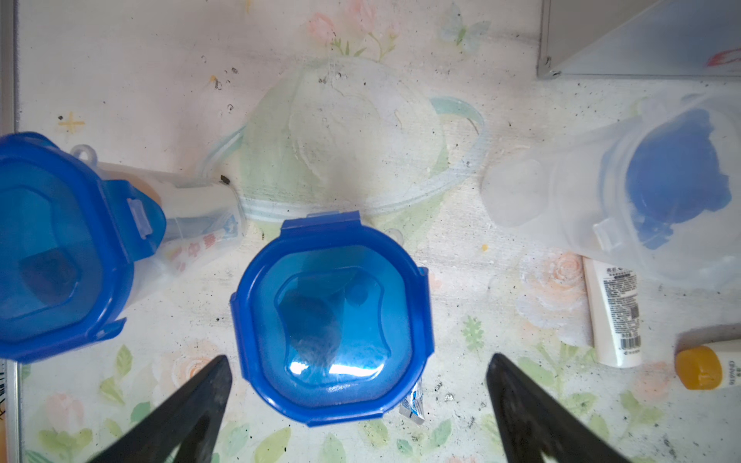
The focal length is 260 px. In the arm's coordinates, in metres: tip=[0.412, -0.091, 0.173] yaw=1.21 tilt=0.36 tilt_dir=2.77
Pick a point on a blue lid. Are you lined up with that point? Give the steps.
Blue lid: at (333, 320)
Spot straight below the gripper: (362, 347)
Gap right in the image ≈ -0.013 m
Gap up in the image ≈ 0.011 m
Image right, in the arm's axes = (cos(yaw), sin(yaw)) = (cos(1.21), sin(1.21)) = (0.353, 0.936)
Image up, in the arm's axes = (-sin(yaw), cos(yaw)) = (-0.936, 0.353)
Move = gap right × image right + gap up × image up = -0.013 × (0.353, 0.936) + 0.011 × (-0.936, 0.353) = (-0.015, -0.008) m
New position = tip + move = (0.412, -0.091) + (-0.015, -0.008) = (0.397, -0.099) m
Length of the move = √((-0.015)² + (-0.008)²) = 0.017 m
Lined up (within 0.02 m)? 0.017 < 0.02, so yes
